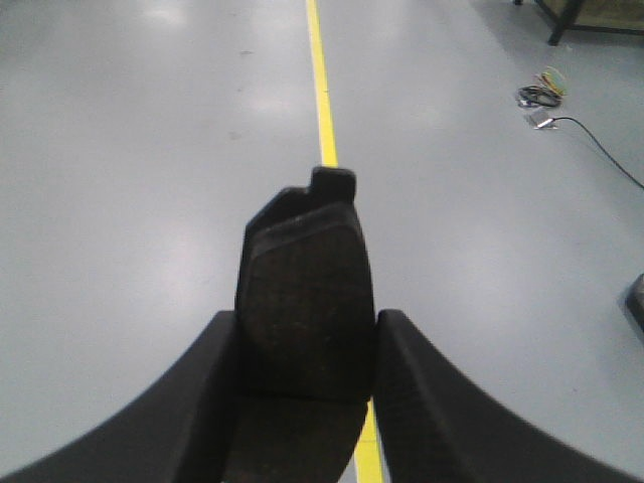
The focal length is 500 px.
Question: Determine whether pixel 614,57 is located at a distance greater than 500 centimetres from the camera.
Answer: no

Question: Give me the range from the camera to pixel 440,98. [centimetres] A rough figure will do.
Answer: 227 centimetres

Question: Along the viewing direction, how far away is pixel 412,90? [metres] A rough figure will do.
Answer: 2.30 metres

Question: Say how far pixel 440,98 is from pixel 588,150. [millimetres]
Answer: 651 millimetres

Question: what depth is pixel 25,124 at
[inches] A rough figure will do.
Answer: 70 inches

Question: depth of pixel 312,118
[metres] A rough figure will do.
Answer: 2.01 metres

